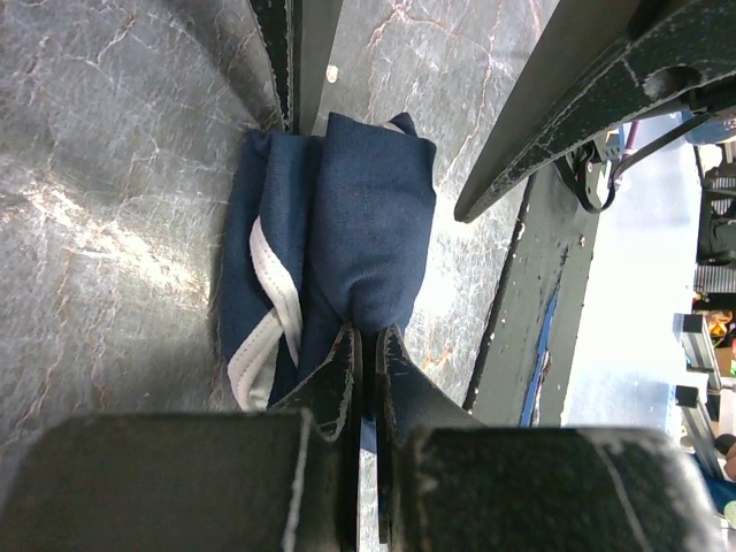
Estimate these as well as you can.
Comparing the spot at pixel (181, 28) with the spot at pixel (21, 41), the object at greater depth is the spot at pixel (181, 28).
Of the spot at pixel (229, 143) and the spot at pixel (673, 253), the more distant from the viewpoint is the spot at pixel (673, 253).
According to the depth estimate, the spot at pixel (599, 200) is thirty-five centimetres from the camera.
